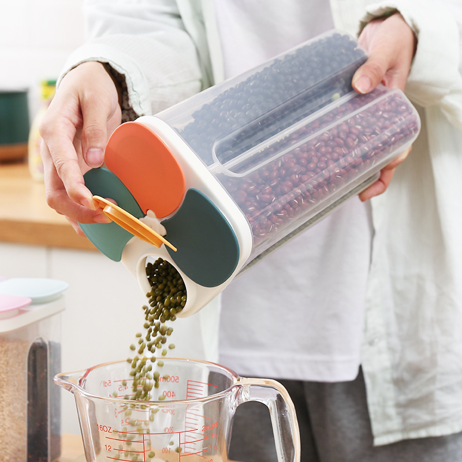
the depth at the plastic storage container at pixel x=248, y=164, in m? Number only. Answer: 0.556
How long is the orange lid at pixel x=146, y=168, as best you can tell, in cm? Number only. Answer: 6.5
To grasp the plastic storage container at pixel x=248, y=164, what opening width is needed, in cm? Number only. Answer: 11.8
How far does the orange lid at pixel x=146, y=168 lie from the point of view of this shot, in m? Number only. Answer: 0.526
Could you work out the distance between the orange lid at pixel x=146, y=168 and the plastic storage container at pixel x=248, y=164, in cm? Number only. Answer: 7.4
